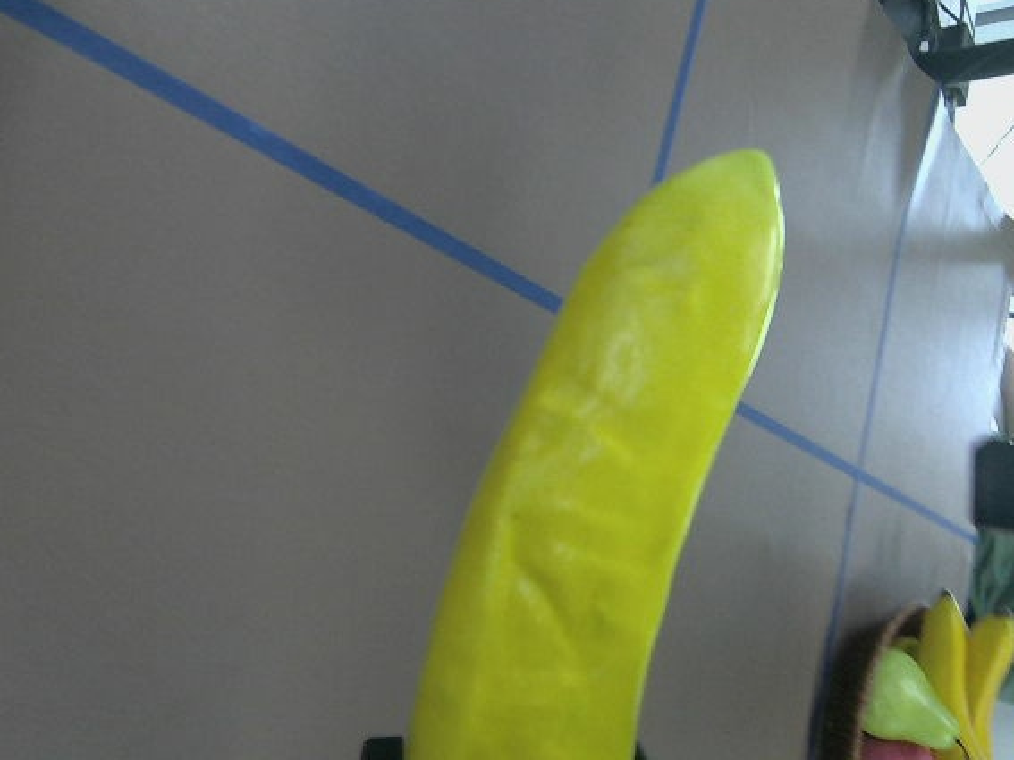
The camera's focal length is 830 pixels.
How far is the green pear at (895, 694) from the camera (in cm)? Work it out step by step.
True size ≈ 6.5 cm
Edges: (869, 688), (944, 707)
Size in pixels = √((944 - 869)² + (707 - 688)²) = 77 px
Distance from the camera = focal length × true size / size in pixels = 830 × 6.5 / 77 = 70.1 cm
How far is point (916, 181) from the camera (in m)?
0.821
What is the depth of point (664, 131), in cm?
52.8
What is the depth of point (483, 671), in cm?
13.7
